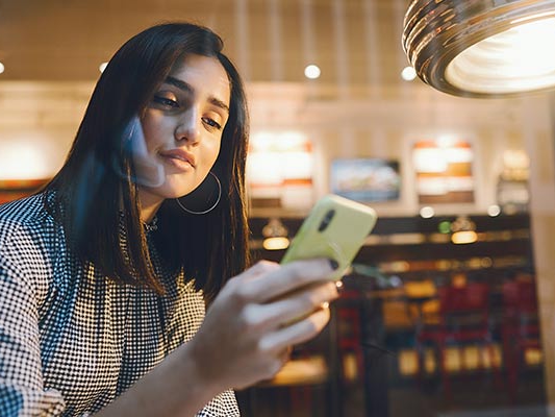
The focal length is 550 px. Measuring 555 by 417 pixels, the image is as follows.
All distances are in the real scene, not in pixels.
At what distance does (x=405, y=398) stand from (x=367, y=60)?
171 centimetres

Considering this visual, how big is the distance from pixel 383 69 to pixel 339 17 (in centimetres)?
36

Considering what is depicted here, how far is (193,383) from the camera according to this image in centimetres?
52

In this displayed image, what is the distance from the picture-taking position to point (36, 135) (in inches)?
46.5

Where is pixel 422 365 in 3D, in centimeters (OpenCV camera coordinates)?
(80, 87, 305)

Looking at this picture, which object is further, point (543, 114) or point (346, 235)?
point (543, 114)

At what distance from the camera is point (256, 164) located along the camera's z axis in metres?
1.17

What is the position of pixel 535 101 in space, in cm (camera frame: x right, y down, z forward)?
(137, -57, 293)

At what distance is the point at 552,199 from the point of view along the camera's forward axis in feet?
9.58

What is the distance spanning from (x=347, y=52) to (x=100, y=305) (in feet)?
8.07

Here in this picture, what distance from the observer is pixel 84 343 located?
682mm

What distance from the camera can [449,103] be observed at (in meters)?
2.01

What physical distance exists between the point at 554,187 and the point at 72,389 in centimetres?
283

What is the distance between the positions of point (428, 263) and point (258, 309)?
108 inches

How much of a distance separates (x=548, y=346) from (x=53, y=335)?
2810mm

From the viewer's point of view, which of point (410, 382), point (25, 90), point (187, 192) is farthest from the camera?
point (410, 382)

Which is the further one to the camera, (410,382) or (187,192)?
(410,382)

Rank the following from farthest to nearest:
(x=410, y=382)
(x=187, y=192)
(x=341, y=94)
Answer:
(x=410, y=382) → (x=341, y=94) → (x=187, y=192)

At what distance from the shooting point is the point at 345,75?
8.89ft

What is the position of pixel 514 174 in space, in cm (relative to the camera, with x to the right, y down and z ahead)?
(134, -19, 312)

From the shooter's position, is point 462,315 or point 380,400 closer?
point 380,400

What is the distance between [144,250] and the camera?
2.40 feet

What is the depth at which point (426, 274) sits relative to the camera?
123 inches
